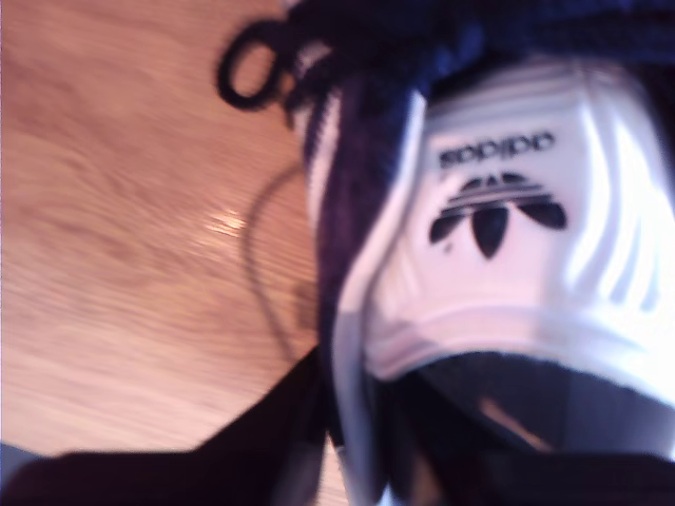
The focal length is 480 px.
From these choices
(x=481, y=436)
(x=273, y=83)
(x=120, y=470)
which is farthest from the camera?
(x=273, y=83)

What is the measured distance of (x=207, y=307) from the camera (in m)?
0.183

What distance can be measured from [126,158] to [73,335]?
7.5 centimetres

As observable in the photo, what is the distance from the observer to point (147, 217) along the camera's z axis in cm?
17.8

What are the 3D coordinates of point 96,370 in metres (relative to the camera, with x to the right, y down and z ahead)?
(-0.099, 0.047, 0.194)

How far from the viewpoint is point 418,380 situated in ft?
0.335

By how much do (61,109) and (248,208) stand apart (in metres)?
0.075

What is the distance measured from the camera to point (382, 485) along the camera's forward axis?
0.346 ft

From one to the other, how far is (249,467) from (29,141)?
17.0 cm

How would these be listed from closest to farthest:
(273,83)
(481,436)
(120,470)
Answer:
1. (120,470)
2. (481,436)
3. (273,83)

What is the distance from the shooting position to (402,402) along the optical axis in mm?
96

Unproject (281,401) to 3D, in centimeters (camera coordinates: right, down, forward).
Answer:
(-1.2, 2.9, 9.5)

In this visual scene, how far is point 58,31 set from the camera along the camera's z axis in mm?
167

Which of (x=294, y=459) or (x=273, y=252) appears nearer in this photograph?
(x=294, y=459)

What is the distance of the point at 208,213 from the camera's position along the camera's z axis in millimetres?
175

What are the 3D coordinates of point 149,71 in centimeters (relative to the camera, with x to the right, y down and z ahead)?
(-6.7, -6.3, 16.7)

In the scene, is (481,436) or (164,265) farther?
(164,265)

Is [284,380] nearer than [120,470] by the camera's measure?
No

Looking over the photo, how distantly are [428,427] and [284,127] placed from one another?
116 mm

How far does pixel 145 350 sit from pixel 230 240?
0.058 metres

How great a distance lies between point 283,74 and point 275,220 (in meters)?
0.050

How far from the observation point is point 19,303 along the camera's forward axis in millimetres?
194

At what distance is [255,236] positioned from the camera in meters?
0.175
